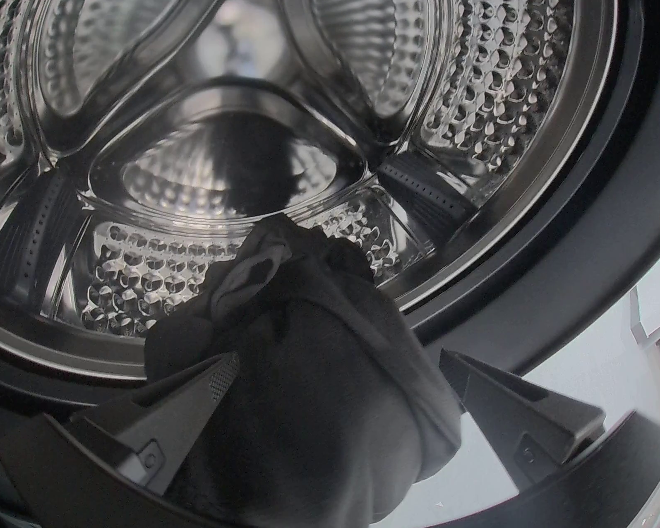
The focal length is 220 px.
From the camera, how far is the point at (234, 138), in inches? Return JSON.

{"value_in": 8}

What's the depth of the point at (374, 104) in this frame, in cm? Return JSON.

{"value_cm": 23}

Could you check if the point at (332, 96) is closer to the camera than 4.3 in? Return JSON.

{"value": false}

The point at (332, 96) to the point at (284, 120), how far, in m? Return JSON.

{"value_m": 0.06}

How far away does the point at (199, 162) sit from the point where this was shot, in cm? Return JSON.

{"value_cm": 20}

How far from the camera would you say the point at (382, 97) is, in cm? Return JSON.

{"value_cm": 23}

